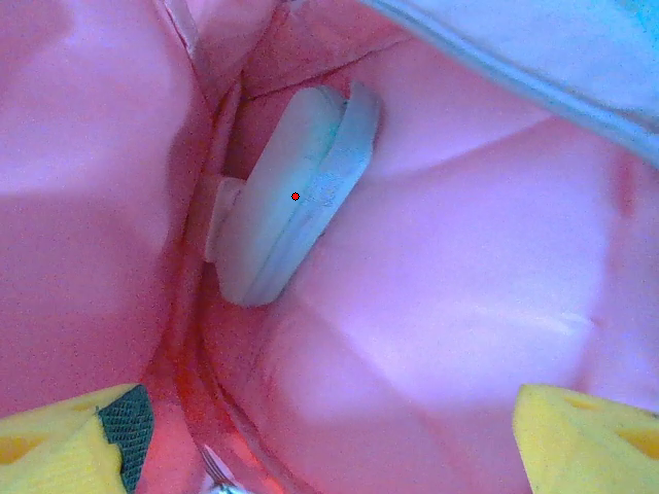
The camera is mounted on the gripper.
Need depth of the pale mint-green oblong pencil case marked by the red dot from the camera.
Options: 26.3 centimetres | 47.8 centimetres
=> 26.3 centimetres
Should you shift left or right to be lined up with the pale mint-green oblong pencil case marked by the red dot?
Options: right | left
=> left
